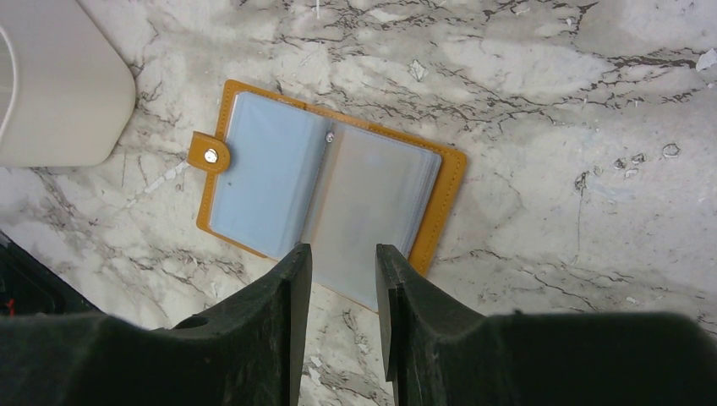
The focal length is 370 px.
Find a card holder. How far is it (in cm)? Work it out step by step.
Position in the image: (354, 192)
Opposite edges: (191, 143), (438, 238)
Apparent span = √((438 − 191)² + (238 − 143)²) = 265 px
Actual span ≈ 16.5 cm
Distance = focal length × actual span ÷ apparent span = 370 × 16.5 ÷ 265 = 23.0 cm
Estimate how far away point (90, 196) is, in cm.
32.6
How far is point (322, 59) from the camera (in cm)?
21.9
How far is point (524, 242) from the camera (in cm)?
18.3
